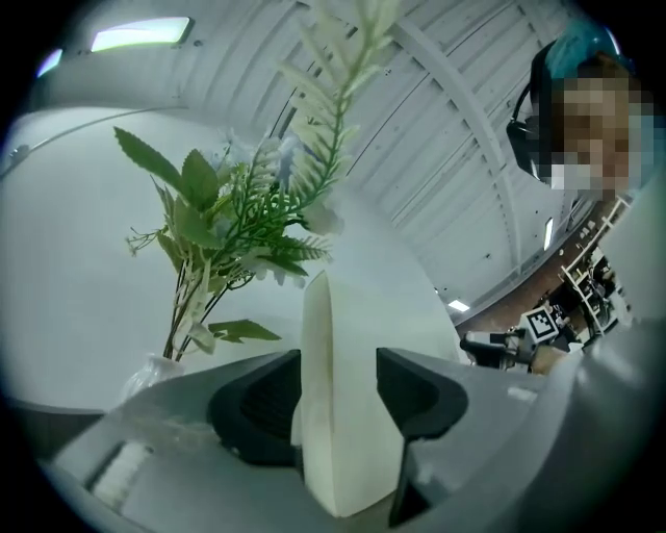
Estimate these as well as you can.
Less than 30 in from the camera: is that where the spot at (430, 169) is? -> no
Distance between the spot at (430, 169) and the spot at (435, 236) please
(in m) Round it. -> Estimated: 0.96 m.
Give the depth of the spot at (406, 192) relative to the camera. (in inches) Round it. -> It's roughly 58 in from the lens.
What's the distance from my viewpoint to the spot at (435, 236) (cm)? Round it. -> Roughly 195 cm.
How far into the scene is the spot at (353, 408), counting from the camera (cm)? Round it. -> Roughly 19 cm from the viewpoint.
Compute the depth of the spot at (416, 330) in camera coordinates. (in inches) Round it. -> It's roughly 16 in from the lens.
